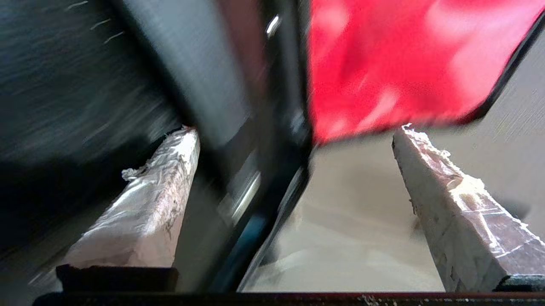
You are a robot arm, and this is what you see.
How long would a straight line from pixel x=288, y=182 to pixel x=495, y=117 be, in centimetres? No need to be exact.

23 cm.

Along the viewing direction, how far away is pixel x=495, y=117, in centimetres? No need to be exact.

29 cm.

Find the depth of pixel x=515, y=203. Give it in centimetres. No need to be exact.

37 cm.

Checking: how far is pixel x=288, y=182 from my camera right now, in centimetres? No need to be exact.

27 cm.

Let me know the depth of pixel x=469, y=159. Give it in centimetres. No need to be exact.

35 cm.

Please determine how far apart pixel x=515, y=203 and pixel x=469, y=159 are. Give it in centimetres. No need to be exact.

10 cm.

